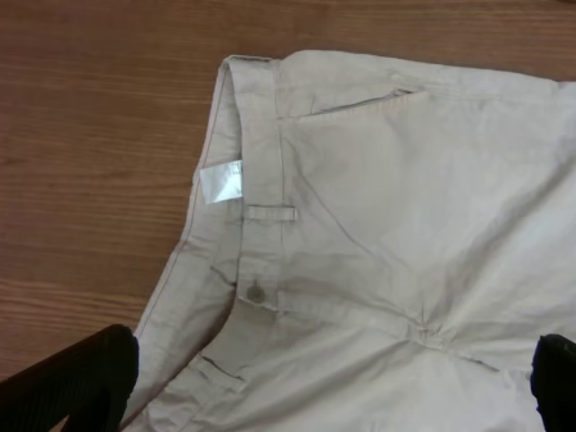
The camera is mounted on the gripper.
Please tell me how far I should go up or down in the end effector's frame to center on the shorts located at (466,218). Down 5.4 inches.
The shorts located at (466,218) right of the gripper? Yes.
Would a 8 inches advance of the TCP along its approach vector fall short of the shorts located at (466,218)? Yes.
